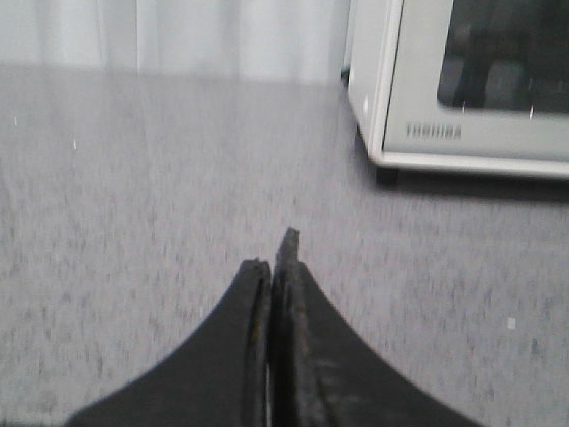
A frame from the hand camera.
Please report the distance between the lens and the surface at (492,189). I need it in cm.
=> I'd estimate 41.2 cm.
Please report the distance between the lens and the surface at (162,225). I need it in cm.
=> I'd estimate 33.1 cm.
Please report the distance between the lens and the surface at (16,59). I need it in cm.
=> I'd estimate 75.0 cm.
